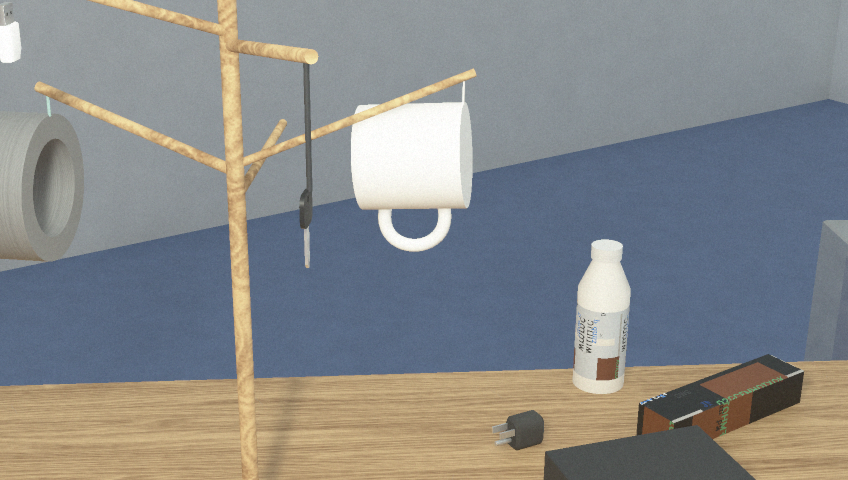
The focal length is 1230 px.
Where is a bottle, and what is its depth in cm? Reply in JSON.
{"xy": [602, 321], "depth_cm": 119.5}
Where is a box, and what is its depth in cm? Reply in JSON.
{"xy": [725, 398], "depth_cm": 114.2}
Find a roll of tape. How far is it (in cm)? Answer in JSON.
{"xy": [49, 185], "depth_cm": 99.1}
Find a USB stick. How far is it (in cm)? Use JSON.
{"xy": [9, 34], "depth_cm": 71.7}
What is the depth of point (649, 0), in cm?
408.3
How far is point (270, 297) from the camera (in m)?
2.97
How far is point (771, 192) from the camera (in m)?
3.73
